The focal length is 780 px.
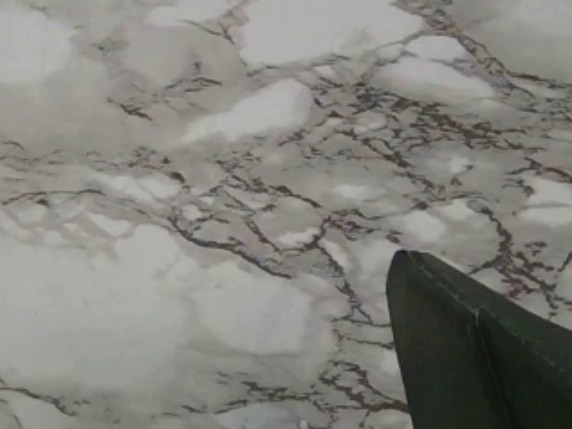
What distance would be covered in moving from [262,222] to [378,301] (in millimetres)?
39

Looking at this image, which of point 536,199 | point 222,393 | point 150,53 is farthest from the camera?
point 150,53

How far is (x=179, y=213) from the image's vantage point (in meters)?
0.224

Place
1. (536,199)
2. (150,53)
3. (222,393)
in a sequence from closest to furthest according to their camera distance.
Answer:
(222,393)
(536,199)
(150,53)

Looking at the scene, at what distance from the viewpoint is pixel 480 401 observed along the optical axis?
10.9 centimetres

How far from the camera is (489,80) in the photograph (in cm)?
24.3

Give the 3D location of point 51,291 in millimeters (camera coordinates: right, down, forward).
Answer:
(-66, 21, 213)

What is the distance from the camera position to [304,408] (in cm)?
19.7

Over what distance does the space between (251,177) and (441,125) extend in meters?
0.058

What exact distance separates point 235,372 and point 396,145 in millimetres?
81

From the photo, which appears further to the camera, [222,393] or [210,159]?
[210,159]

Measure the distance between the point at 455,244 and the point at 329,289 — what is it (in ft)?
0.119

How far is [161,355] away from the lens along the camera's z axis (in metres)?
0.204

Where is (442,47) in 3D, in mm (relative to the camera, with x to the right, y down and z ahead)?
(48, -52, 249)

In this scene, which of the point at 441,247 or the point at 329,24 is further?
the point at 329,24

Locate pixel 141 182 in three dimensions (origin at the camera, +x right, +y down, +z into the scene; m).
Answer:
(-0.043, -0.009, 0.229)

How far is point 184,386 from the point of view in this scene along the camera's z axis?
20.0 cm

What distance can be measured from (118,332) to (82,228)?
0.114 ft

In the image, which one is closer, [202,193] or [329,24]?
[202,193]

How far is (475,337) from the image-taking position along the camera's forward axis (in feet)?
0.364

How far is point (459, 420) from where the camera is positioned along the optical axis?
0.118 m

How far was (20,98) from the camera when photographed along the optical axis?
246 millimetres

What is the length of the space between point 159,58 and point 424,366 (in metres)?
0.154
